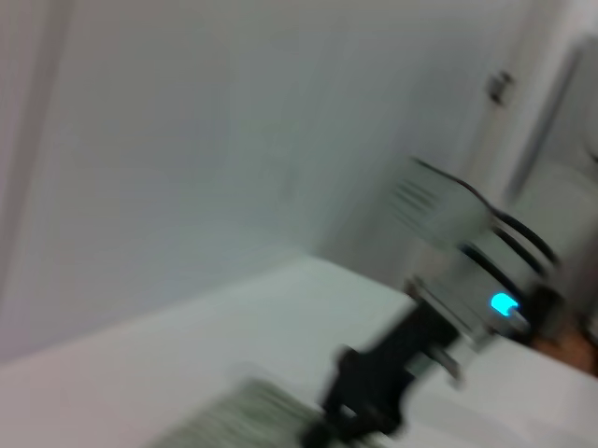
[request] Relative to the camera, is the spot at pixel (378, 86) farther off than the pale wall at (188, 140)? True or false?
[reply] True.
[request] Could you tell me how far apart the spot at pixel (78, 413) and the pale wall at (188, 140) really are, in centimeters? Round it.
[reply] 25 centimeters.
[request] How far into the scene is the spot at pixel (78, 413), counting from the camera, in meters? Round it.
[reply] 0.41 meters.
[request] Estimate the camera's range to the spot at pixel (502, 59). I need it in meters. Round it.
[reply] 1.34 meters.
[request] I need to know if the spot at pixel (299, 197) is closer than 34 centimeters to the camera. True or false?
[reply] False.
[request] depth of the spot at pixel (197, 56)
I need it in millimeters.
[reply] 491 millimeters.
